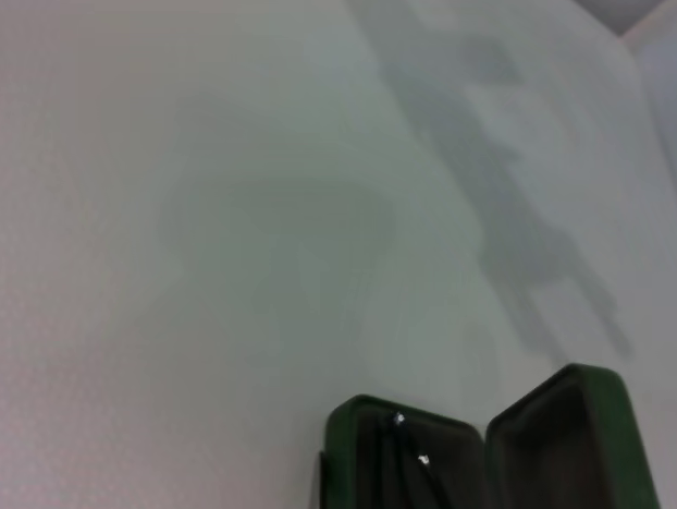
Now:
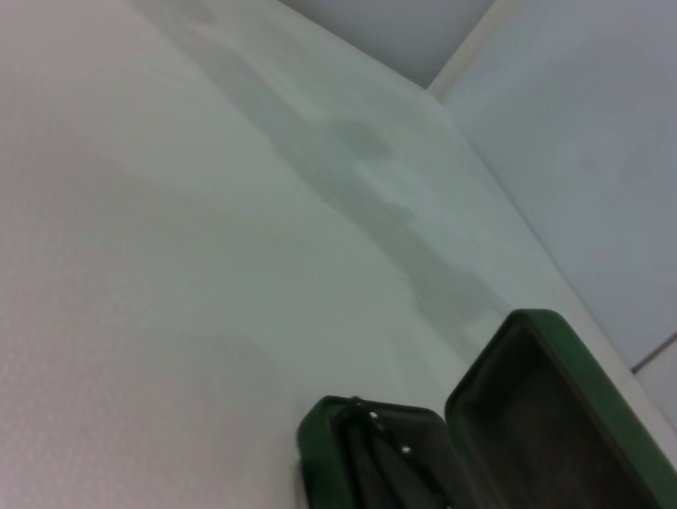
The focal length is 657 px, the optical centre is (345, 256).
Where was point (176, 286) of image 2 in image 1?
[251, 252]
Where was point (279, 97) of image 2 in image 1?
[428, 42]
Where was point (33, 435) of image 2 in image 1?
[76, 385]
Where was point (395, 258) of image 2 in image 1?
[501, 243]
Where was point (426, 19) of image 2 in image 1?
out of view
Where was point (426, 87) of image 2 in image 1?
[620, 35]
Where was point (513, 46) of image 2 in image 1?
out of view
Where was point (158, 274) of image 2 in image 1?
[236, 238]
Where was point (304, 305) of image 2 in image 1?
[378, 287]
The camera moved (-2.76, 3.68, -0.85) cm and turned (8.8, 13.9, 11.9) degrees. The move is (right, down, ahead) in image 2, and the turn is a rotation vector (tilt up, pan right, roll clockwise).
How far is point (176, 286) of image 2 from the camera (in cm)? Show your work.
Match in image 1: (251, 252)
Lens distortion: small
Without the rotation = (251, 252) rotated by (-8.8, -13.9, -11.9) degrees = (90, 395)
Disparity in y = 395 - 286 = 109 px
Pixels from centre = 395 - 256 = 139 px
Depth = (focal length × move down - pixels from centre × move ahead) / disparity = (657 × 3.68 - 139 × (-0.85)) / 109 = (2417.76 - (-118.15)) / 109 = 2535.91 / 109 = 23.3 cm
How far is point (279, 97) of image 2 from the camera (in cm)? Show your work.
Match in image 1: (428, 42)
Lens distortion: small
Without the rotation = (428, 42) rotated by (-8.8, -13.9, -11.9) degrees = (234, 152)
Disparity in y = 152 - 97 = 55 px
Pixels from centre = 152 - 256 = -104 px
Depth = (focal length × move down - pixels from centre × move ahead) / disparity = (657 × 3.68 - (-104) × (-0.85)) / 55 = (2417.76 - 88.4) / 55 = 2329.36 / 55 = 42.4 cm
